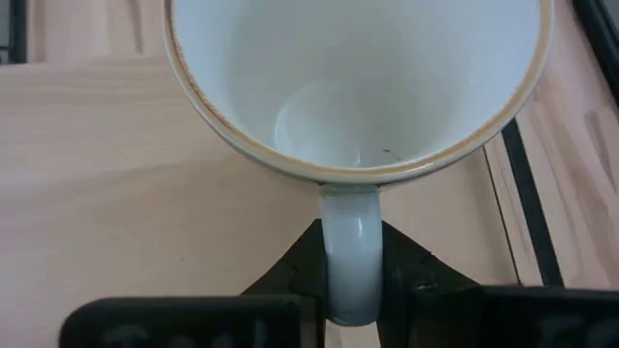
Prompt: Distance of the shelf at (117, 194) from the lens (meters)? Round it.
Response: Approximately 0.21 m.

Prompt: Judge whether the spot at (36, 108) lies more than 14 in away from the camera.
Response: No

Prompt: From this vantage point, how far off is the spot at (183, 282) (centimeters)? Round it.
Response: The camera is 20 cm from the spot at (183, 282).

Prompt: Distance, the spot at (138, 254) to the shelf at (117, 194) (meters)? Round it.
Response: Estimated: 0.04 m.

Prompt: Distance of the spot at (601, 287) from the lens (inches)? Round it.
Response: Close to 14 in.

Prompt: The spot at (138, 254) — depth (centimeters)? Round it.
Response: About 20 cm from the camera.

